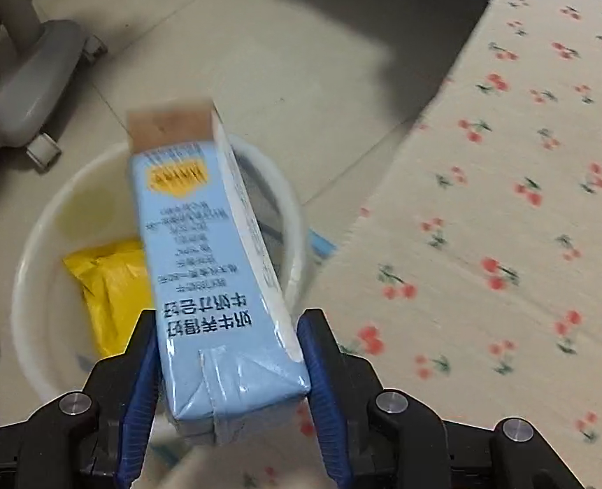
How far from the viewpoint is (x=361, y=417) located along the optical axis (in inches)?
3.10

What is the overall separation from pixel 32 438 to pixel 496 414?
0.159m

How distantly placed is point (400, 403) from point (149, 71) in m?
0.831

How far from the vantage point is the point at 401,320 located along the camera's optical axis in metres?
0.175

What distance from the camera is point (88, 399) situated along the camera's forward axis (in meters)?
0.073

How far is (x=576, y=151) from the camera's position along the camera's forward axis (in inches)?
7.38

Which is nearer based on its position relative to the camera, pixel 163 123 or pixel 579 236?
pixel 163 123

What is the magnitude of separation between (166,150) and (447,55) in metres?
0.636

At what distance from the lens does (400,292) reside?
179 mm

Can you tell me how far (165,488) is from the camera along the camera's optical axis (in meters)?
0.161

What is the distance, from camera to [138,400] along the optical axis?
0.264 feet

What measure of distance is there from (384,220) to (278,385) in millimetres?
115

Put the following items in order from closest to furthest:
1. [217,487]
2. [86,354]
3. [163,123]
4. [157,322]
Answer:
[157,322] → [163,123] → [217,487] → [86,354]

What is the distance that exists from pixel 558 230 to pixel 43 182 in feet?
2.605

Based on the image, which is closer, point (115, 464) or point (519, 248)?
point (115, 464)

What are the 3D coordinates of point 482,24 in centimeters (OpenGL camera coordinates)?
(12.2, 13.6, -23.4)

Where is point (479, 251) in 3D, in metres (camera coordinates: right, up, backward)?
(0.080, -0.004, -0.179)

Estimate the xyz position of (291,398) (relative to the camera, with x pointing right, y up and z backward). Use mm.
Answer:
(-1, -36, -97)

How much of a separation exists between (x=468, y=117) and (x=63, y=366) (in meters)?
0.277

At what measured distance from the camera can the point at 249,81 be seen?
68.3 cm

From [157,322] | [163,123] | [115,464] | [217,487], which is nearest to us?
[115,464]

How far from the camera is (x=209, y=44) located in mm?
751

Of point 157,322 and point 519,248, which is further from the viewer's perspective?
point 519,248
